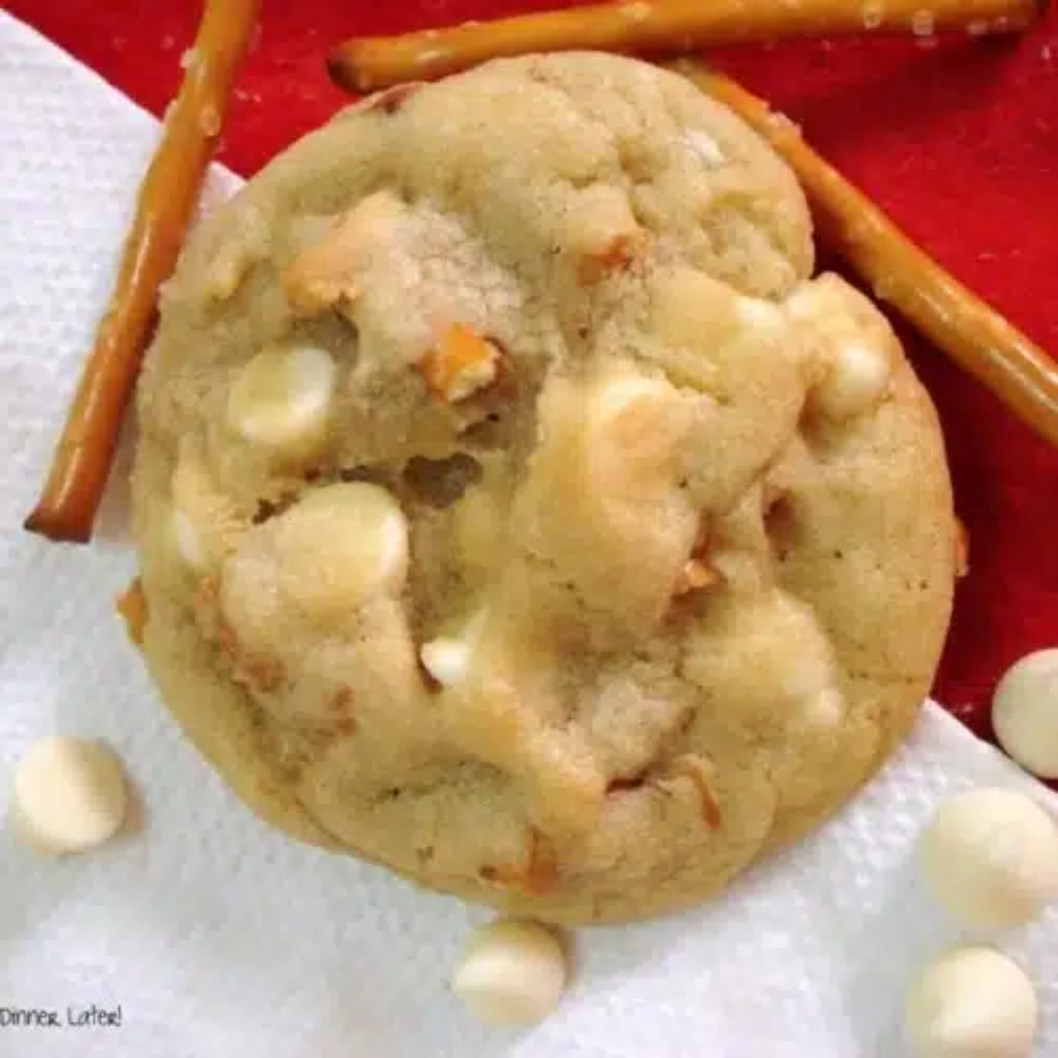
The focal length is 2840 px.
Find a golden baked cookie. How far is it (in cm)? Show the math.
Position in the image: (534, 498)
Endpoints: (350, 111), (718, 885)
Size in the image = sqrt((718 - 350)**2 + (885 - 111)**2) = 857 px
Actual size ~ 7.3 cm
Depth = focal length * actual size / size in the image = 2840 * 7.3 / 857 = 24.2 cm
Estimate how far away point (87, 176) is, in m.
0.271
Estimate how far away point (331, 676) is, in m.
0.241
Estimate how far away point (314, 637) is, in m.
0.242
